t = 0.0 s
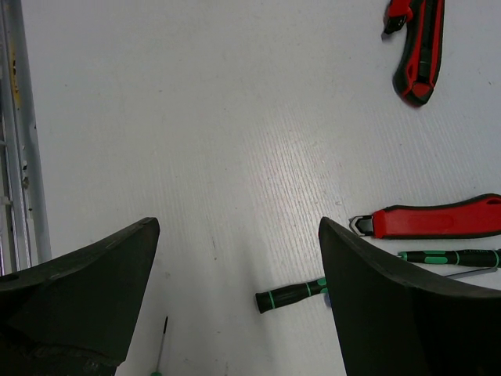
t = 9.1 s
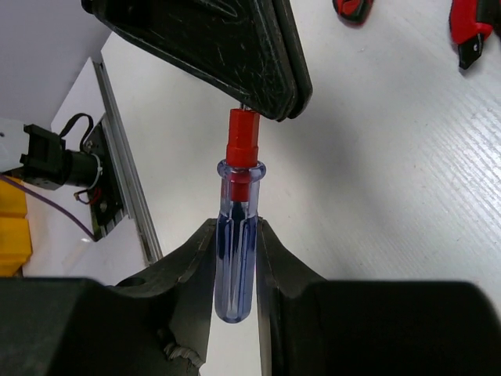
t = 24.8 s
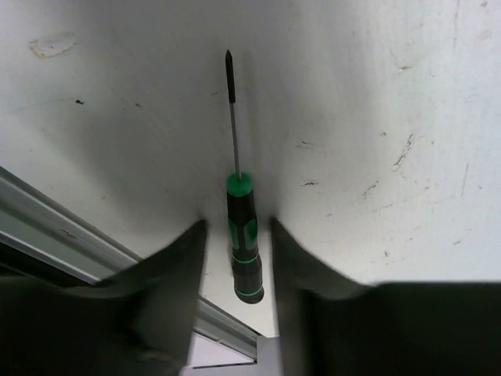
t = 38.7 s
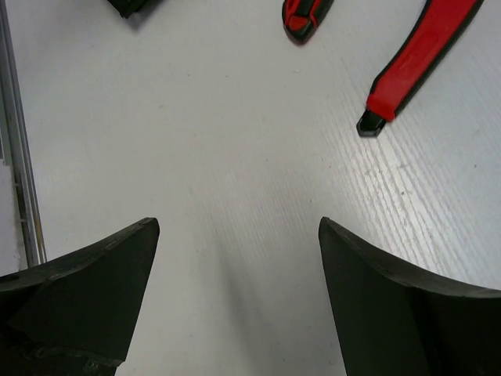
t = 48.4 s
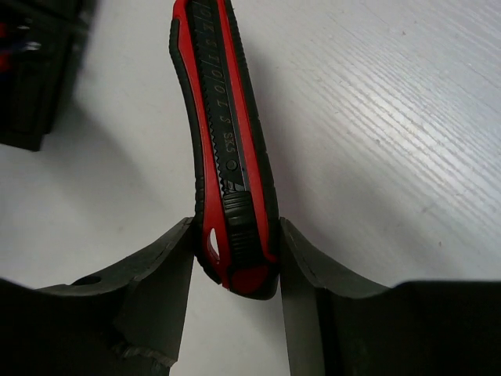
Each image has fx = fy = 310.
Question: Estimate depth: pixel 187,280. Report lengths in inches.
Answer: Pixel 187,280 sits about 5.0 inches away.

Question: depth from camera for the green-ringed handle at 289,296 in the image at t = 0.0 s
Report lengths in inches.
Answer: The depth is 10.9 inches.

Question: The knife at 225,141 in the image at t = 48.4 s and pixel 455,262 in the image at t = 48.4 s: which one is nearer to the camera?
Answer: It looks like the knife at 225,141 in the image at t = 48.4 s is nearer.

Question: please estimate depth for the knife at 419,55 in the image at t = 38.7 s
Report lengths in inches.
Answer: About 9.3 inches.

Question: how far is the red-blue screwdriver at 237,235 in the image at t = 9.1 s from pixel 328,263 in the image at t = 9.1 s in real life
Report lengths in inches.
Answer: Approximately 6.7 inches.

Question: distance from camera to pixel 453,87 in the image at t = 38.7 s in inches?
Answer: It's roughly 9.5 inches from the lens.

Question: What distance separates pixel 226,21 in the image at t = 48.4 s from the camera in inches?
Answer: 5.3 inches or so.

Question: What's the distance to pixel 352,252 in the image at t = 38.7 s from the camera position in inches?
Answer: Pixel 352,252 in the image at t = 38.7 s sits about 4.1 inches away.

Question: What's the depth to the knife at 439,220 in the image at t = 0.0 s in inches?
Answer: It's 11.1 inches away.

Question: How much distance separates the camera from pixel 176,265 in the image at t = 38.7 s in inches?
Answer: 12.0 inches.

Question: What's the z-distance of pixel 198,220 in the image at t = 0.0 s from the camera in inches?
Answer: That's 11.8 inches.

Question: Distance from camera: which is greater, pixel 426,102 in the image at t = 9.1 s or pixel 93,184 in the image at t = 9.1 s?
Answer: Pixel 93,184 in the image at t = 9.1 s is further away.

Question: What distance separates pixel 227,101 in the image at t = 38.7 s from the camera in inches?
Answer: Around 12.1 inches.

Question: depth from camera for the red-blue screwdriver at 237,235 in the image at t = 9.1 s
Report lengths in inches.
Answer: About 5.3 inches.

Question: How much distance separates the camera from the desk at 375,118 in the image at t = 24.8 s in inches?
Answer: Maybe 3.9 inches.

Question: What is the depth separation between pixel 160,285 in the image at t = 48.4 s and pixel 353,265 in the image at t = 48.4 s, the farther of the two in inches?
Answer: Pixel 353,265 in the image at t = 48.4 s sits 4.5 inches further back.

